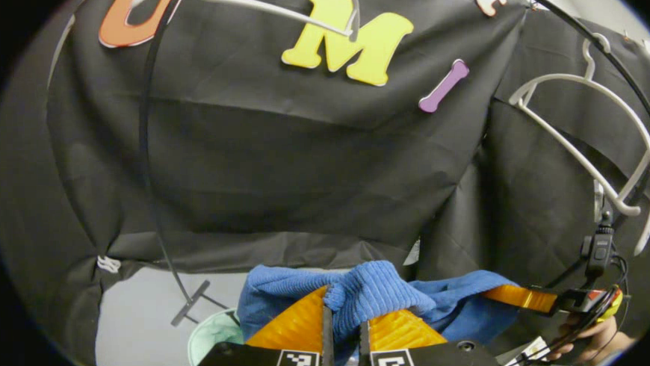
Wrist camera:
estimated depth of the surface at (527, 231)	54.6 centimetres
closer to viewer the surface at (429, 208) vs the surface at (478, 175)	the surface at (478, 175)
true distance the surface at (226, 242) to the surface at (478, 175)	101.2 centimetres
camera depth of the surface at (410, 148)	74.6 centimetres
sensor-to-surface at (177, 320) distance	64.4 centimetres
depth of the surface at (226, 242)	84.1 centimetres
